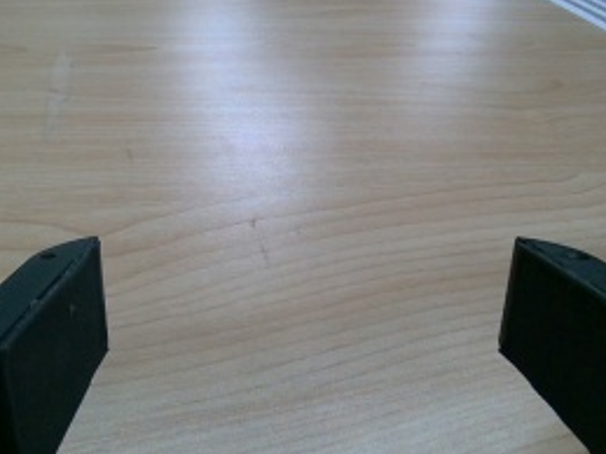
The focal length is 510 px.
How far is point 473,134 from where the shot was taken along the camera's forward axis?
27.1 centimetres

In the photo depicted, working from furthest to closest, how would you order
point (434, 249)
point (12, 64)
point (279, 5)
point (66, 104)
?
1. point (279, 5)
2. point (12, 64)
3. point (66, 104)
4. point (434, 249)

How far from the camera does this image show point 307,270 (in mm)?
180

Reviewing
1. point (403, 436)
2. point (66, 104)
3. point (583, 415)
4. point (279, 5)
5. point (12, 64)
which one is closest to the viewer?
point (583, 415)

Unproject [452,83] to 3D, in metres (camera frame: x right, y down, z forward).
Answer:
(0.089, -0.087, 0.316)

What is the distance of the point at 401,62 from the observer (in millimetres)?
331

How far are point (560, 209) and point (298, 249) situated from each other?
0.404 ft

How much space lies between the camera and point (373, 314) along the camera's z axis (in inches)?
6.67

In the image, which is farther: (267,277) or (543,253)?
(267,277)

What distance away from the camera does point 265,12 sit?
0.367 metres

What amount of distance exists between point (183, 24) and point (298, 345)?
255 mm

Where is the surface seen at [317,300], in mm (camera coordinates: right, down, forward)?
(4, 25, 170)

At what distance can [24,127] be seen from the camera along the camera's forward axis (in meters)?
0.218

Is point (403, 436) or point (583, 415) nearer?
point (583, 415)

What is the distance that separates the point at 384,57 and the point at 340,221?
0.569ft

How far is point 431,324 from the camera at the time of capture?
17.0 centimetres

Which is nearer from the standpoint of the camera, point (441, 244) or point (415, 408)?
point (415, 408)

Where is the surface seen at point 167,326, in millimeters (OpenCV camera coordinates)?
(-42, 31, 152)

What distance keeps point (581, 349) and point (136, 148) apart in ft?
0.614

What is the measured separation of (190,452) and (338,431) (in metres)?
0.039

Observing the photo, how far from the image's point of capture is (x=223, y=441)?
129mm

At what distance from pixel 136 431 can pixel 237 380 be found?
30 mm

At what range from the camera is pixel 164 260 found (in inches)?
6.78
